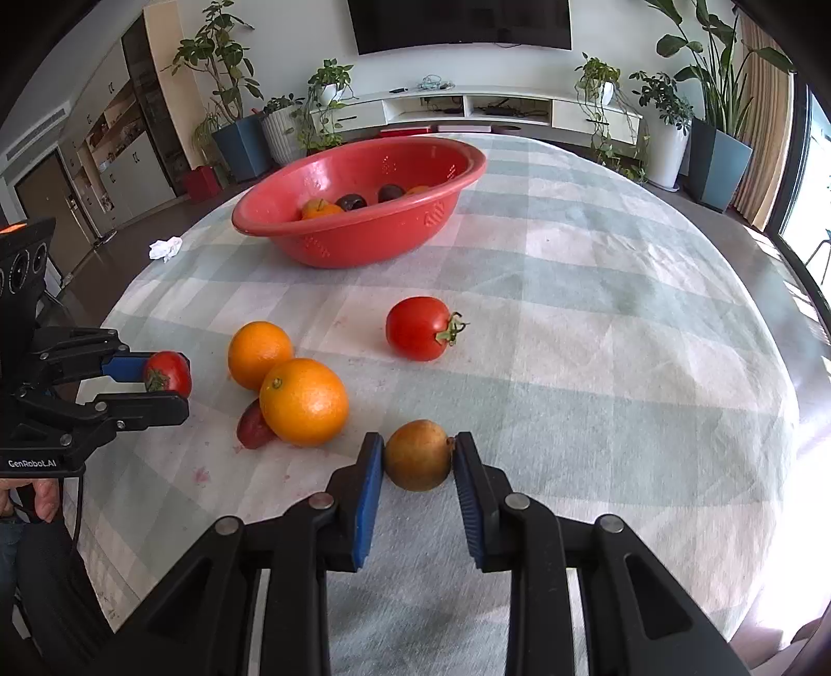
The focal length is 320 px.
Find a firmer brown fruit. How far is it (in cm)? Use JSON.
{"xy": [417, 456], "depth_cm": 10.9}
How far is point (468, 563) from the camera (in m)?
0.101
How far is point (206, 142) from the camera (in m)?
1.792
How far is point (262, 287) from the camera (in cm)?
22.3
